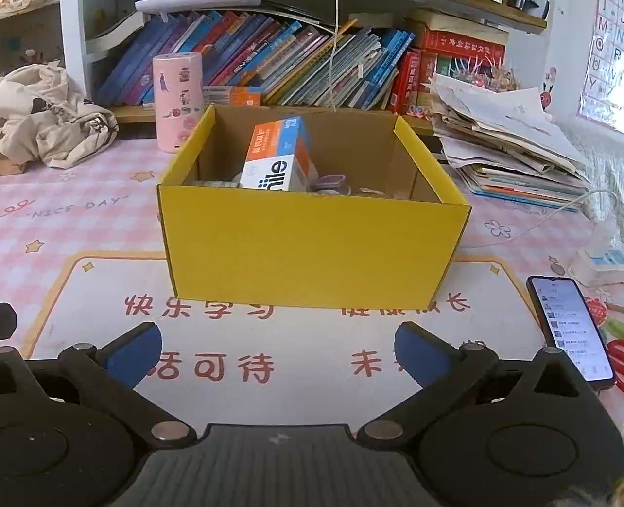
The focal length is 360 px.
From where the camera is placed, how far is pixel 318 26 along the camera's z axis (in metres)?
0.574

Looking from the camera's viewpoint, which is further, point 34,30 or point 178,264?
point 34,30

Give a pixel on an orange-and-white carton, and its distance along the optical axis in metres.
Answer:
(276, 158), 0.332 metres

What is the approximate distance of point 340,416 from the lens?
0.793 ft

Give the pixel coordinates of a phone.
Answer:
(573, 328)

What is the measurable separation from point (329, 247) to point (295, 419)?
5.10 inches

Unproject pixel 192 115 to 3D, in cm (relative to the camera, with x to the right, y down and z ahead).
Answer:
(-18.7, -21.8, 52.5)

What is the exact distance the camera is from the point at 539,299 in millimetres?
345

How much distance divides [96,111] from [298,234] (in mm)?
504

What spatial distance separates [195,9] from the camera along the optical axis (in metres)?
0.535

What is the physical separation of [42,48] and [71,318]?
880 millimetres

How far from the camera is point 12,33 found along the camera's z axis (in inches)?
23.72

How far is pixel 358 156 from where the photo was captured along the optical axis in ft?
1.465

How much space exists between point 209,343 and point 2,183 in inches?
19.65

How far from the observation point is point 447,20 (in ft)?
1.915

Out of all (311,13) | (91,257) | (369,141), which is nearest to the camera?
(91,257)

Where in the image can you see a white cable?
[546, 219]

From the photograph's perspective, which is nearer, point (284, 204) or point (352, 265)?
point (284, 204)

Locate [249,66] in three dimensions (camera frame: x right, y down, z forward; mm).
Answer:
(-114, -355, 621)

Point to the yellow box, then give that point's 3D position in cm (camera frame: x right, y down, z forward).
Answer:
(313,250), at (0.1, -0.2, 27.9)

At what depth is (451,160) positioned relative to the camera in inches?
20.69
